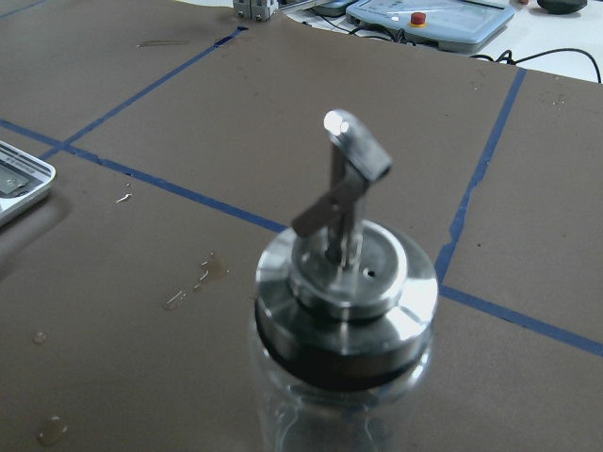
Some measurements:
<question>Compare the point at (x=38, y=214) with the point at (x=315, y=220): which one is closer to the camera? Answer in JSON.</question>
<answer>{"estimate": "point at (x=315, y=220)"}</answer>
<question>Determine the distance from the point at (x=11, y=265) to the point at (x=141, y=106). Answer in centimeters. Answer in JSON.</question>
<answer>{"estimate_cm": 24}</answer>
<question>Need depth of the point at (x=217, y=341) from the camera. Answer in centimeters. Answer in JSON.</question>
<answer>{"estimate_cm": 29}</answer>
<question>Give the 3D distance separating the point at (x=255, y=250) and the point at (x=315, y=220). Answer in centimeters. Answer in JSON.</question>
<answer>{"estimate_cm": 24}</answer>
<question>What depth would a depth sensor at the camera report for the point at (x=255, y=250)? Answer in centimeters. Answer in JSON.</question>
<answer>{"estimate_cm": 35}</answer>
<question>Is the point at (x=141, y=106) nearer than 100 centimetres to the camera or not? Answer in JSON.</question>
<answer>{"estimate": true}</answer>
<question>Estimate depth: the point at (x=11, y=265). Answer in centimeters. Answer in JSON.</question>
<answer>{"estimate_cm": 34}</answer>
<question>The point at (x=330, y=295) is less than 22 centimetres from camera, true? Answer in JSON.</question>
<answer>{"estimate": true}</answer>
